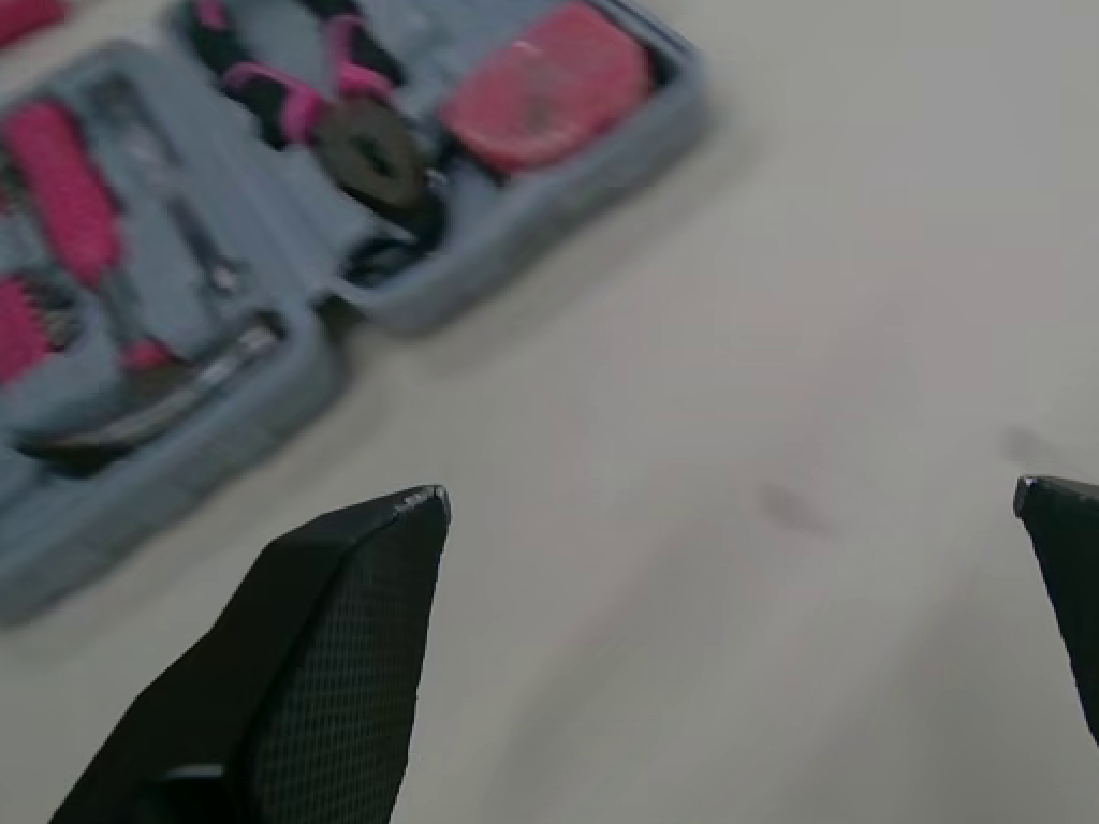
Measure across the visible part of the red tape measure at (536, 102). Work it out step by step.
True size ≈ 5.6 cm
Opposite edges: (470, 152), (629, 34)
Size in pixels = √((629 - 470)² + (152 - 34)²) = 198 px
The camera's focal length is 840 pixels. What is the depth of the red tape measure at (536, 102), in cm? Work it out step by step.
Distance from the camera = focal length × true size / size in pixels = 840 × 5.6 / 198 = 23.8 cm
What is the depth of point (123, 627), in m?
0.215
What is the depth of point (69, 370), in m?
0.231
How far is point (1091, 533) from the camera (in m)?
0.086
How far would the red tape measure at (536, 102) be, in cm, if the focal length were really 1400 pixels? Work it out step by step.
Distance from the camera = focal length × true size / size in pixels = 1400 × 5.6 / 198 = 39.6 cm
